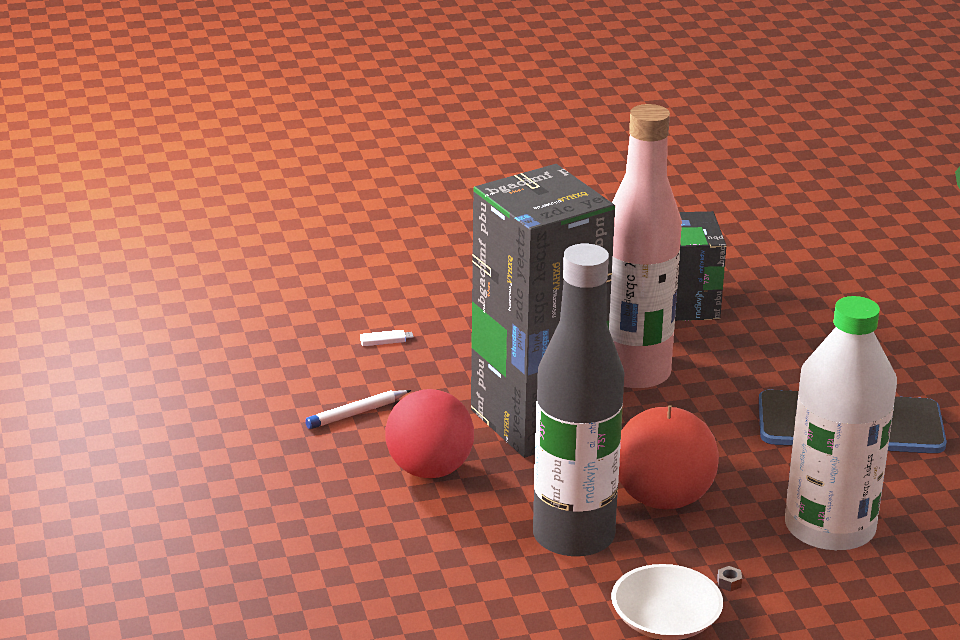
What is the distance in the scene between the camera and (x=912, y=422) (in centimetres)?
160.3

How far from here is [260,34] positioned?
7.390ft

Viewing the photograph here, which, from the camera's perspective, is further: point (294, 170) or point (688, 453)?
point (294, 170)

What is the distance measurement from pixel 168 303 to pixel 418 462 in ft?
1.160

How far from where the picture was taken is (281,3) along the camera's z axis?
2328 millimetres

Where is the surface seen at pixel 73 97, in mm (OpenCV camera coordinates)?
(-418, -229, 2109)

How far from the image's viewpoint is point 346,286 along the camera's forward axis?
178.8cm

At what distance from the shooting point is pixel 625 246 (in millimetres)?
1592

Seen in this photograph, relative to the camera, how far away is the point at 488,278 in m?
1.540

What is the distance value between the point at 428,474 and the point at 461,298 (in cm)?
28.5

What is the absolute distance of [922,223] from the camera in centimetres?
189.9

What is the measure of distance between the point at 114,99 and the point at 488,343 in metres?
0.704

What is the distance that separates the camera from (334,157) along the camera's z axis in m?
2.000

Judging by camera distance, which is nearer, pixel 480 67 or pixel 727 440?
pixel 727 440

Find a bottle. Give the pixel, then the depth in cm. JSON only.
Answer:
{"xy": [841, 433], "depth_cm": 142.4}

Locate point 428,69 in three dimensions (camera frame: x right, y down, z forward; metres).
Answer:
(-0.055, -0.266, 2.179)

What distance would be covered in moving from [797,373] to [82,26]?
985 millimetres

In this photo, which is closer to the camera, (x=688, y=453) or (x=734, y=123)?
(x=688, y=453)
